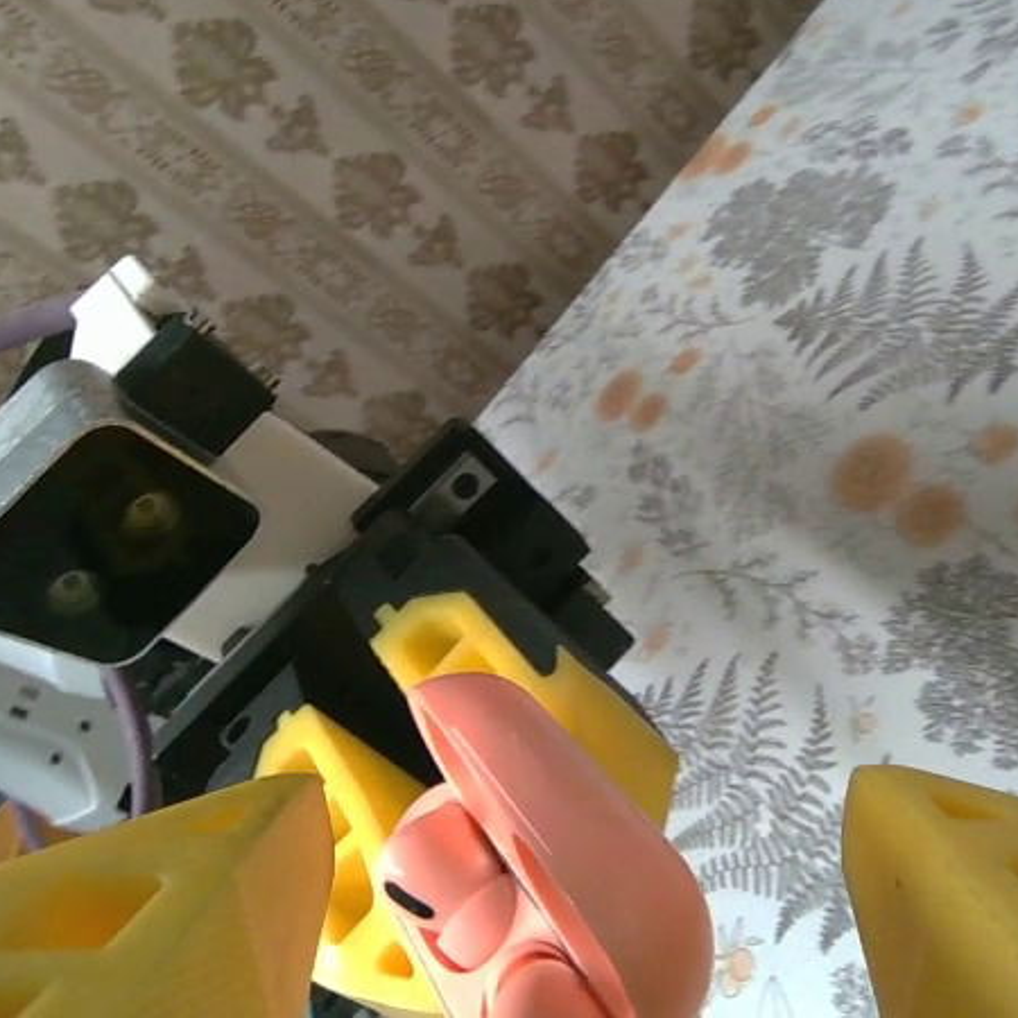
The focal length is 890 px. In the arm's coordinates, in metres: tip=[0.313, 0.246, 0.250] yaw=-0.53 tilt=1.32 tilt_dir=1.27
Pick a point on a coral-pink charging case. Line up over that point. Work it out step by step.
Coral-pink charging case: pixel (611, 892)
Spot straight below the gripper: (656, 844)
Error right in the image ≈ -0.006 m
Error up in the image ≈ -0.004 m
Image right, in the arm's axes = (cos(yaw), sin(yaw)) = (cos(-0.53), sin(-0.53)) = (0.863, -0.506)
Image up, in the arm's axes = (-sin(yaw), cos(yaw)) = (0.506, 0.863)
Move = error right × image right + error up × image up = -0.006 × (0.863, -0.506) + (-0.004) × (0.506, 0.863) = (-0.007, 0.000) m
Target = tip + move = (0.313, 0.246) + (-0.007, 0.000) = (0.306, 0.246) m
Length of the move = √((-0.007)² + 0.000²) = 0.007 m
Already lined up (within 0.02 m)? 0.007 < 0.02, so yes
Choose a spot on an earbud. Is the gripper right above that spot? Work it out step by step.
Earbud: pixel (442, 872)
Spot straight below the gripper: (656, 844)
Error right in the image ≈ -0.033 m
Error up in the image ≈ 0.005 m (measured in the arm's xy plane; from this camera angle, the point appears below the landing spot)
Image right, in the arm's axes = (cos(yaw), sin(yaw)) = (cos(-0.53), sin(-0.53)) = (0.863, -0.506)
Image up, in the arm's axes = (-sin(yaw), cos(yaw)) = (0.506, 0.863)
Move = error right × image right + error up × image up = -0.033 × (0.863, -0.506) + 0.005 × (0.506, 0.863) = (-0.026, 0.021) m
Target = tip + move = (0.313, 0.246) + (-0.026, 0.021) = (0.287, 0.267) m
Length of the move = √((-0.026)² + 0.021²) = 0.033 m
Lined up (within 0.02 m)? 0.033 ≥ 0.02, so no
